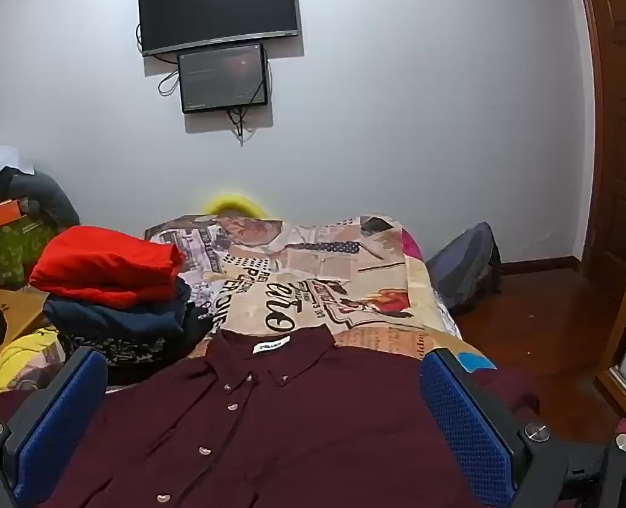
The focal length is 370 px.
Give me the depth of the spot at pixel 481,439. Roughly is fine.
=> 3 in
Can you measure the spot at pixel 127,74 to the spot at pixel 481,439? Roughly is fine.
=> 75 in
Does the spot at pixel 46,47 sit beyond the 39 in mark from the camera?
=> yep
